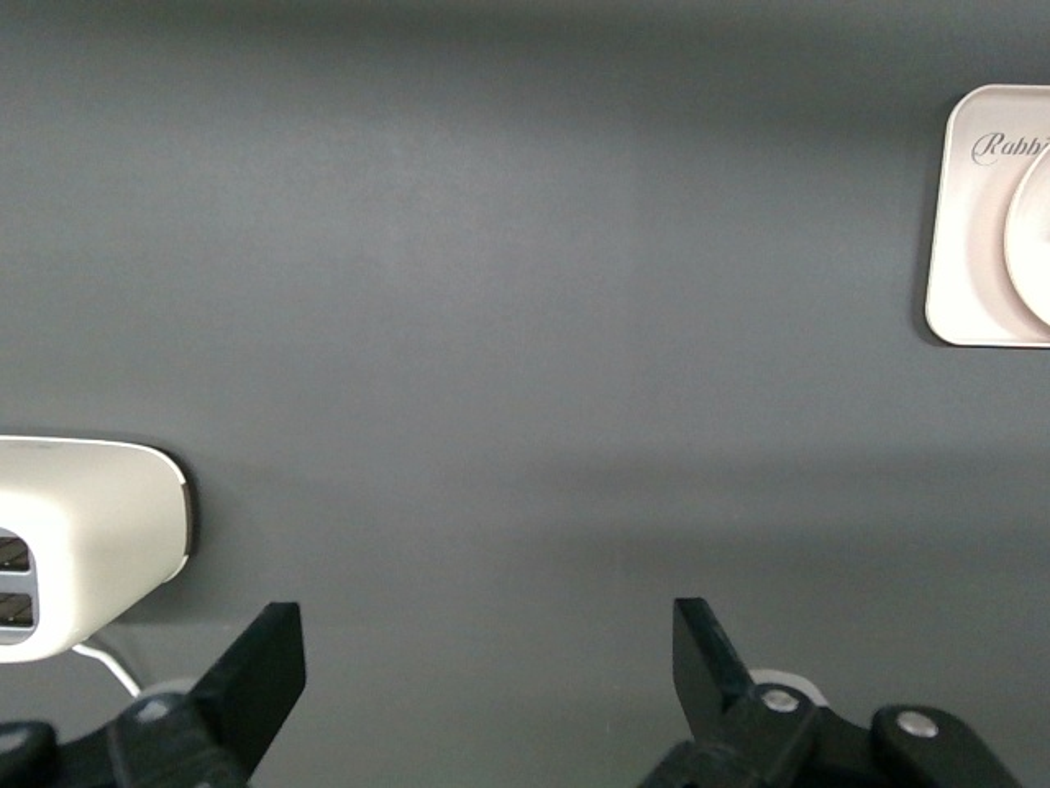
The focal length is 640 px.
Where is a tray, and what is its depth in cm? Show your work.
Pixel: (968, 247)
Endpoints: (987, 86), (987, 343)
Size in the image = 343 - 86 = 257 px
True size ~ 22.3 cm
Depth = focal length * true size / size in the image = 640 * 22.3 / 257 = 55.5 cm
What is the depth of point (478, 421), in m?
0.588
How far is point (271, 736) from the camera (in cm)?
13.1
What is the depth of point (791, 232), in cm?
56.4
